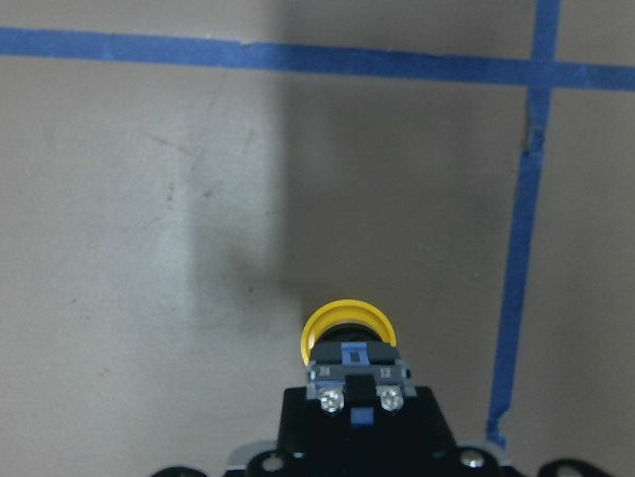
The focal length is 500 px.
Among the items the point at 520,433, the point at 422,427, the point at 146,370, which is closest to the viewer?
the point at 422,427

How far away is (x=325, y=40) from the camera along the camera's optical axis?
19.3 cm

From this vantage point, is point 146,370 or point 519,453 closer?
point 146,370

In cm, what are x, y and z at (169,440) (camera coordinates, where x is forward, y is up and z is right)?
(21.7, -8.8, -6.4)

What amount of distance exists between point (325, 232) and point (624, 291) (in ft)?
0.453

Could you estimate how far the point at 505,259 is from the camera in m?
0.216

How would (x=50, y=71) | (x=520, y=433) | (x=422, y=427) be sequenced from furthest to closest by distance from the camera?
(x=520, y=433)
(x=50, y=71)
(x=422, y=427)

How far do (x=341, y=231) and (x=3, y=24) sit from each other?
14.8cm

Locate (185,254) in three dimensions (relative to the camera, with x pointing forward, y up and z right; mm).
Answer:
(203, -6, -54)

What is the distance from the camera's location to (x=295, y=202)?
0.668 ft

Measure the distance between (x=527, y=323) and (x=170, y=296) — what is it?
0.155 m

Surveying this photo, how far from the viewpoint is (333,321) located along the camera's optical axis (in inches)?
7.69

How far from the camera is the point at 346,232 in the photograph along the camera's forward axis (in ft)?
0.681

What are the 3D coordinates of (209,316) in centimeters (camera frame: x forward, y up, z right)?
(20.9, -3.3, -4.5)

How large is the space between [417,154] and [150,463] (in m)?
0.175

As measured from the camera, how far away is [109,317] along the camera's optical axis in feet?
0.674

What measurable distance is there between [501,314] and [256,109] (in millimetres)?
137

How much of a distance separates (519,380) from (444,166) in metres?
0.104

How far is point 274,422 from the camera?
0.220 metres

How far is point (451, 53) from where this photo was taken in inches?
7.79

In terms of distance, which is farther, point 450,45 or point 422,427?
point 450,45

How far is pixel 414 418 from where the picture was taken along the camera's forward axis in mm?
134
